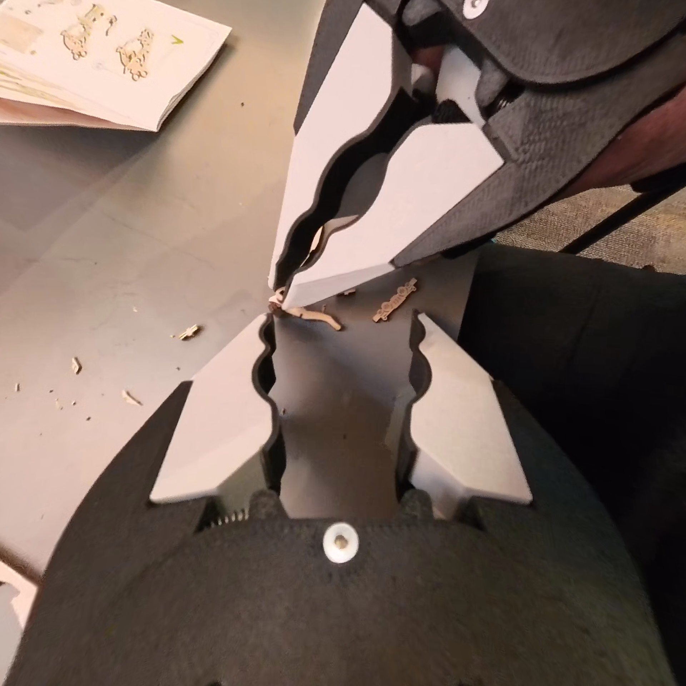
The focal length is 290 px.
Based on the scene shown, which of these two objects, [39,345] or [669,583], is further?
[39,345]

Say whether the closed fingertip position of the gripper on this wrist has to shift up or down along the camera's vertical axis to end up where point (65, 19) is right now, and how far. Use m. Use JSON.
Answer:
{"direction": "up", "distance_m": 0.206}

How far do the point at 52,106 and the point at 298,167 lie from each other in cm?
12.6

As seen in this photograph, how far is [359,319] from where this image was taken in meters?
0.156

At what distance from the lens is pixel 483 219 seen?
0.080 metres

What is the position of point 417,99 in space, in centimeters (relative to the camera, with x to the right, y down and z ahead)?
(2.5, -8.3, 9.8)

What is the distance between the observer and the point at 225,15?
199mm

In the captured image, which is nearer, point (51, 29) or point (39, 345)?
point (39, 345)

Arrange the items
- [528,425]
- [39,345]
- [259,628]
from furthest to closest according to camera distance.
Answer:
[39,345]
[528,425]
[259,628]

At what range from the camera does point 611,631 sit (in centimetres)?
4.3

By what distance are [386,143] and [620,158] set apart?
0.072 metres

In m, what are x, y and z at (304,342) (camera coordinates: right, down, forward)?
(-0.021, 0.000, 0.155)

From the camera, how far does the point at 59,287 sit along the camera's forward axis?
0.165m

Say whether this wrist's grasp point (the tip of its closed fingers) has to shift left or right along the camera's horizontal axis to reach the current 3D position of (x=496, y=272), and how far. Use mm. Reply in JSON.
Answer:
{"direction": "right", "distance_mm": 106}

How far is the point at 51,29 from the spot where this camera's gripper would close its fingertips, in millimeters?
282

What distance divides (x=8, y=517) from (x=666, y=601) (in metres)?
0.303

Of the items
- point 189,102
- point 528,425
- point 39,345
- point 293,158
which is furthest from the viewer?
point 189,102

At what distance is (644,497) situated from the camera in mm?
136

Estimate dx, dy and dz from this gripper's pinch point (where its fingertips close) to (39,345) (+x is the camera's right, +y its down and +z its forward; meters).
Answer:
(-0.167, 0.017, 0.007)

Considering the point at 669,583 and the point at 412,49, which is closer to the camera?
the point at 412,49

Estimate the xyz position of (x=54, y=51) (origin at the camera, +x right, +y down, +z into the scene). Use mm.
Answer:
(-190, -192, 190)

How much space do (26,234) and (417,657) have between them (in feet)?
0.858

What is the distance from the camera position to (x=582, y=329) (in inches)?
7.08

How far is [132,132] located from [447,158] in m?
0.209

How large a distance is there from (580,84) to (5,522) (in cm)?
27.4

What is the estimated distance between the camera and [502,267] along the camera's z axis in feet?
0.663

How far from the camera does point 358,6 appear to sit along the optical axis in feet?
0.277
